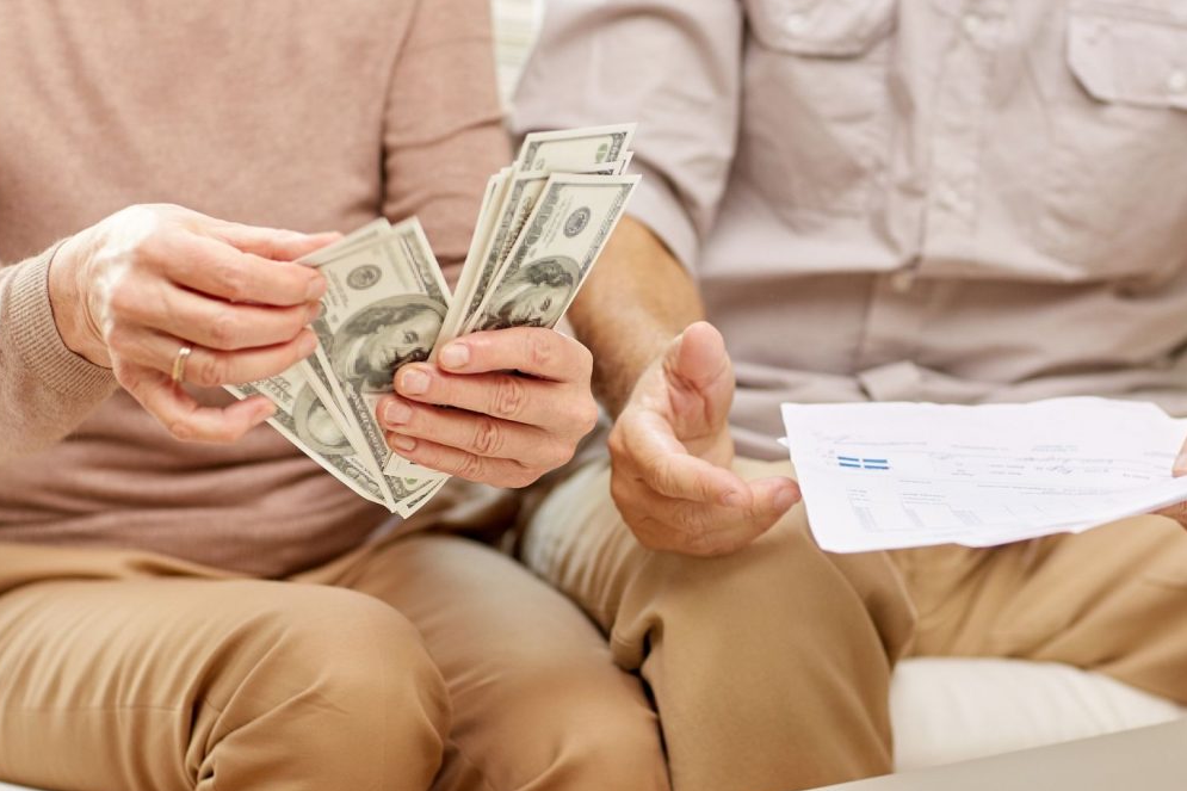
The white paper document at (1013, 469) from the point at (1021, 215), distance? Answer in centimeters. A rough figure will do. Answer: about 46 centimeters
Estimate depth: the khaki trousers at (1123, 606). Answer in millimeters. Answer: about 1556 millimeters
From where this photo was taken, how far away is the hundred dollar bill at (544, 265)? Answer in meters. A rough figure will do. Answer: about 1.25 meters
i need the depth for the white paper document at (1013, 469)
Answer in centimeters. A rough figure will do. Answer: about 127 centimeters
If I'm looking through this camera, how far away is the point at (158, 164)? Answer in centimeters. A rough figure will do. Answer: about 148 centimeters
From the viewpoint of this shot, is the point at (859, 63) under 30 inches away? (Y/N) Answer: N
